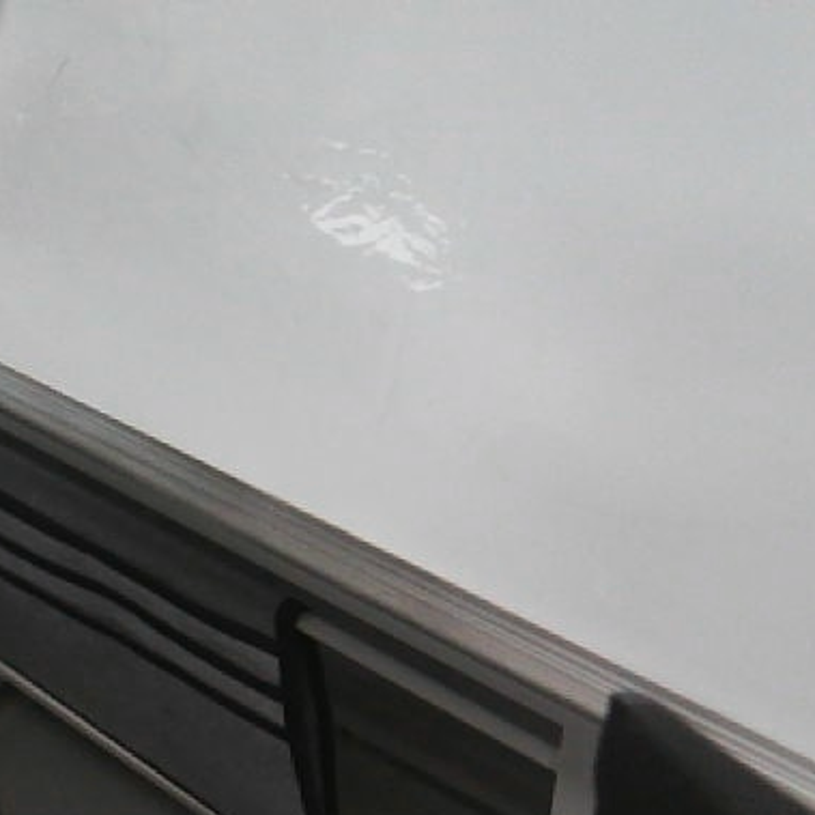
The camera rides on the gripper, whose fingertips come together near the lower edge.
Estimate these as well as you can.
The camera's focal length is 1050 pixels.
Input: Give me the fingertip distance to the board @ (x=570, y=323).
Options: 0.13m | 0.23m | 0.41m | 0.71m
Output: 0.23m
